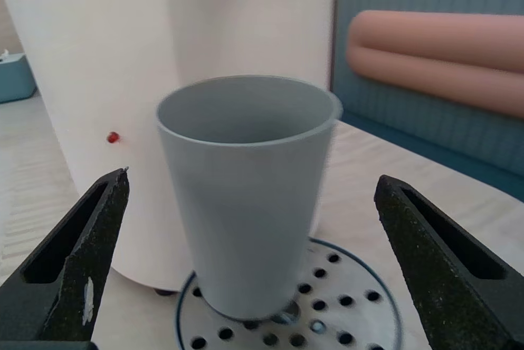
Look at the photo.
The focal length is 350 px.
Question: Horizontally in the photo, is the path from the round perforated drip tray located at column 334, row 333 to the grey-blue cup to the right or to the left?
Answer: Left

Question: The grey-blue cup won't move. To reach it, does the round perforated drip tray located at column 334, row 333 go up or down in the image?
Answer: Up

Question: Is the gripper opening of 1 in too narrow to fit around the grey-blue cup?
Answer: Yes

